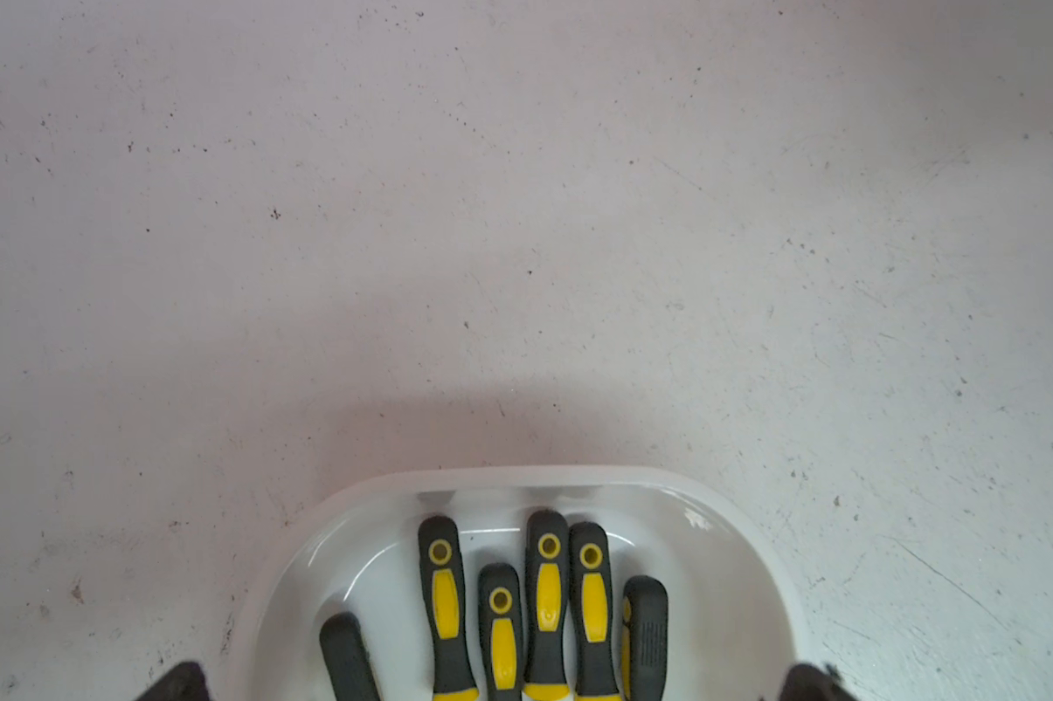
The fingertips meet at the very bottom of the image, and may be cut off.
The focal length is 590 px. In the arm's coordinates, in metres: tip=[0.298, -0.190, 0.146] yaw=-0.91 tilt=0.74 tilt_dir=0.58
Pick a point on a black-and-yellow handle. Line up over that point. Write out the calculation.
Black-and-yellow handle: pixel (342, 635)
Where the gripper would land: (467, 612)
Error right in the picture ≈ -0.044 m
Error up in the picture ≈ -0.006 m
Picture right, in the arm's axes = (cos(yaw), sin(yaw)) = (cos(-0.91), sin(-0.91)) = (0.614, -0.790)
Picture up, in the arm's axes = (-sin(yaw), cos(yaw)) = (0.790, 0.614)
Move = error right × picture right + error up × picture up = -0.044 × (0.614, -0.790) + (-0.006) × (0.790, 0.614) = (-0.032, 0.031) m
New position = tip + move = (0.298, -0.190) + (-0.032, 0.031) = (0.266, -0.159) m
Distance to move = √((-0.032)² + 0.031²) = 0.045 m
Lined up before moving (within 0.02 m)? 0.045 ≥ 0.02, so no
